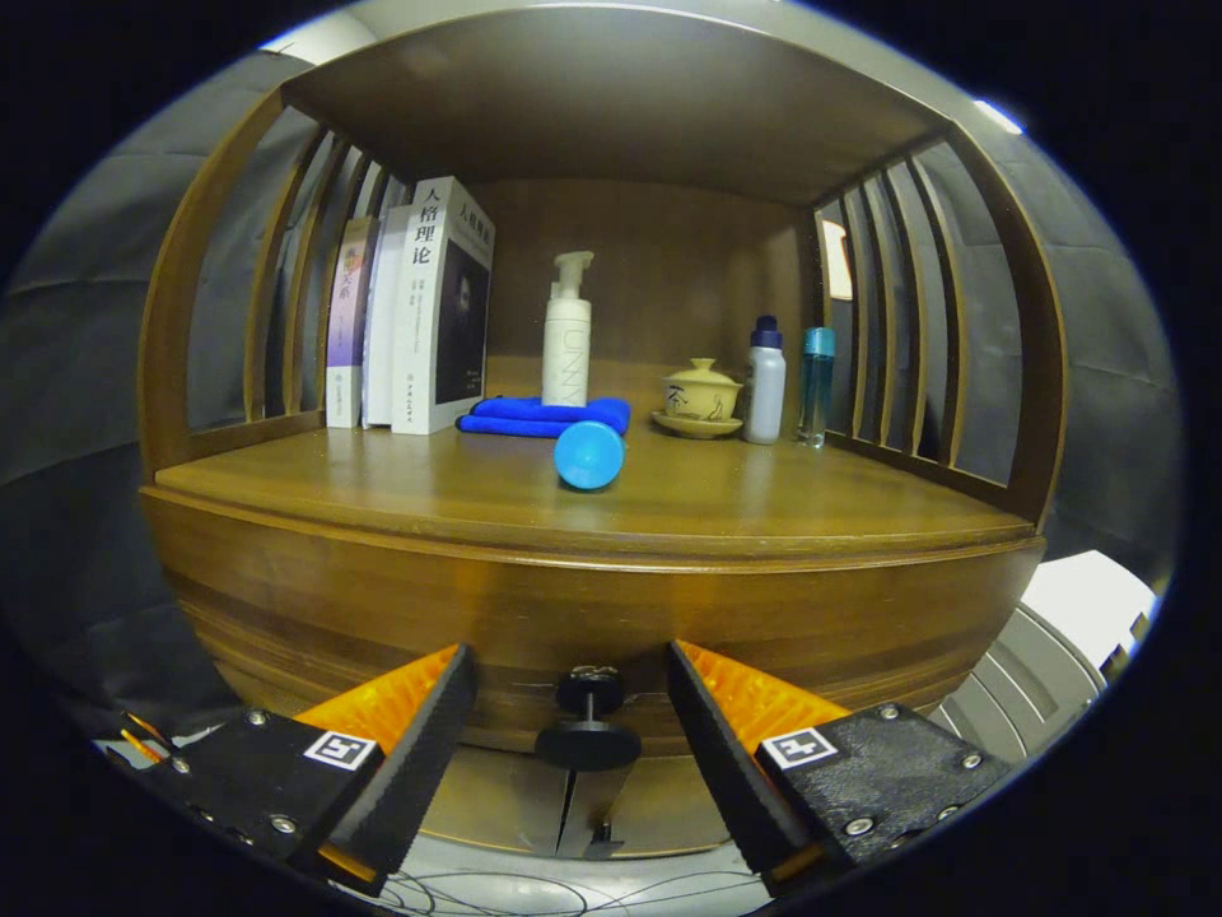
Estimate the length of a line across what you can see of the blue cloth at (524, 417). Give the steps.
Actual size ≈ 14.2 cm
Opposite edges: (460, 417), (629, 417)
Size in pixels = 629 − 460 = 169 px
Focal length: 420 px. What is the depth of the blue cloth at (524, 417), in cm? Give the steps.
Depth = focal length × actual size ÷ size in pixels = 420 × 14.2 ÷ 169 = 35.3 cm
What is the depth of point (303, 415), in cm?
31.3
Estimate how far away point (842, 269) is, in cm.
35.6
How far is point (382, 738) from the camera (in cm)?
7.8
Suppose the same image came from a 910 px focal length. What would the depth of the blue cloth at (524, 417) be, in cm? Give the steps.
Depth = focal length × actual size ÷ size in pixels = 910 × 14.2 ÷ 169 = 76.5 cm
